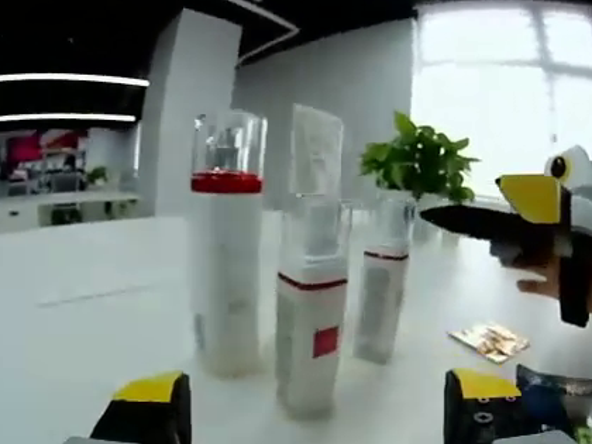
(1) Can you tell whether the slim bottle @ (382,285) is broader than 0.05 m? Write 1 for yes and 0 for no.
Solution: 0
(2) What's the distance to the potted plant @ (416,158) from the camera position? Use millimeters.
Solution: approx. 798 mm
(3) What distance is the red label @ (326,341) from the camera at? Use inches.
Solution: approx. 5.5 in
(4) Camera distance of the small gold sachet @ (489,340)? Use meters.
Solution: approx. 0.233 m
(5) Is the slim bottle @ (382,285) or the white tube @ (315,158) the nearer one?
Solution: the slim bottle
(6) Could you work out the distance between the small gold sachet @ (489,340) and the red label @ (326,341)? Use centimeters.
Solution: approx. 19.1 cm
